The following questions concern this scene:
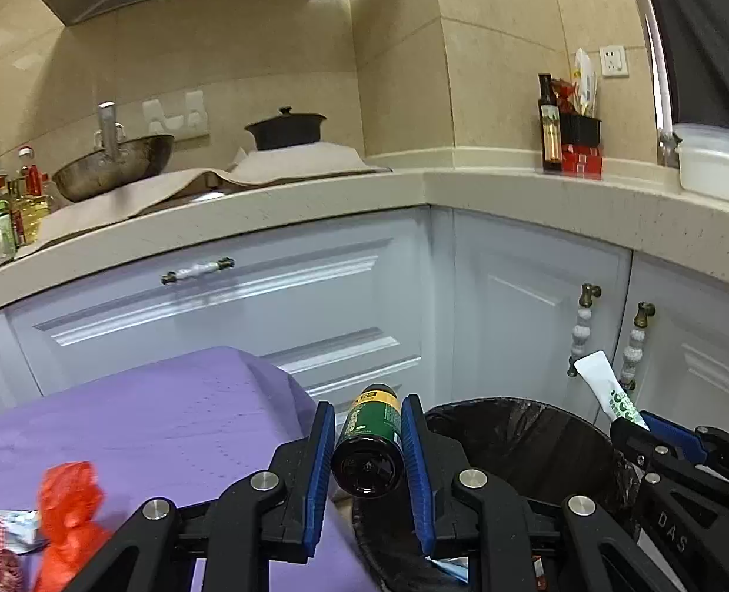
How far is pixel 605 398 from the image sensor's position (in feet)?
0.567

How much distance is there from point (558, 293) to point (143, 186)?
69.3cm

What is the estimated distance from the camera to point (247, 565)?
0.047m

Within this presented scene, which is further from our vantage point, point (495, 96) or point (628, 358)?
point (495, 96)

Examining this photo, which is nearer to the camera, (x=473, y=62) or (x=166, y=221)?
(x=166, y=221)

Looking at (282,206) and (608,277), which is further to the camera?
(282,206)

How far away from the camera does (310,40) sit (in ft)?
3.122

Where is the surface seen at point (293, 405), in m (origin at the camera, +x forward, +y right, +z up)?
(0.469, -0.096, -0.148)

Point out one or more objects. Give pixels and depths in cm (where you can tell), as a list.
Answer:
- small wrapper (11,525)
- crumpled orange bag (68,521)
- purple-covered table (174,427): 27.6 cm
- small dark bottle (369,439): 9.9 cm

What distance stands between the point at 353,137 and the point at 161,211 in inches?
31.54

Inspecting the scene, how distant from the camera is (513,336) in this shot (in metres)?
0.517

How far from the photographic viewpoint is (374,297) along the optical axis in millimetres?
666

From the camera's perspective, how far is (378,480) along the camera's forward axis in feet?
0.328

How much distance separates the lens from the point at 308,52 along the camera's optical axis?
0.965 meters

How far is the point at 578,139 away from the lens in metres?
0.699

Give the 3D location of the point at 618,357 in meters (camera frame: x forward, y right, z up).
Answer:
(0.336, 0.292, -0.066)

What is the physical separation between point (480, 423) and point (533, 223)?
258 mm

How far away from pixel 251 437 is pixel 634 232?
1.285 feet
